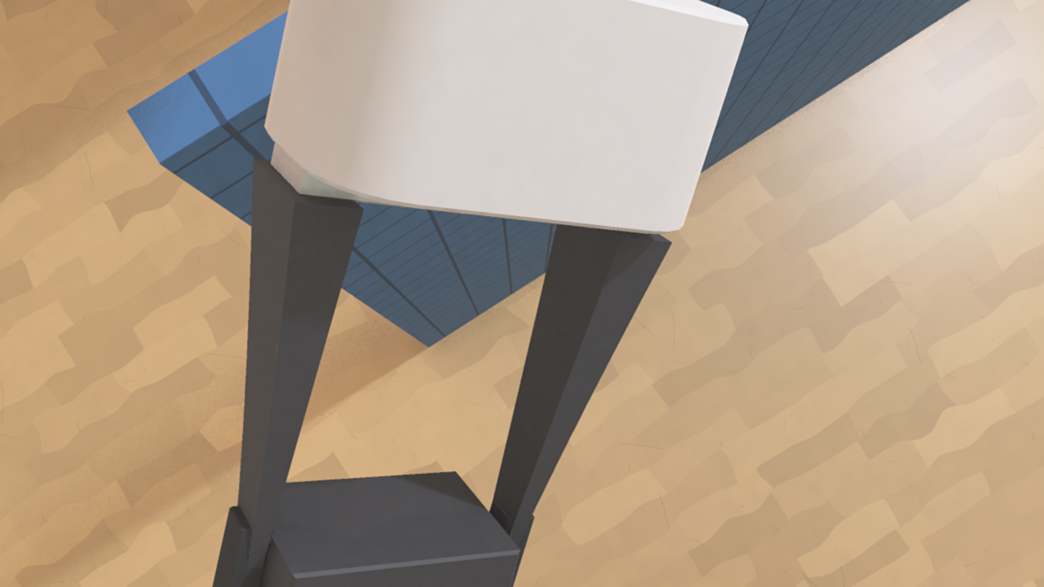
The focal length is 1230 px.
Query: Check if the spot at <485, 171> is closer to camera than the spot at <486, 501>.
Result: Yes.
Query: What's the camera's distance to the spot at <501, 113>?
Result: ~25.0 centimeters.
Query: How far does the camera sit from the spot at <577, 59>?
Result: ~25.4 centimeters.
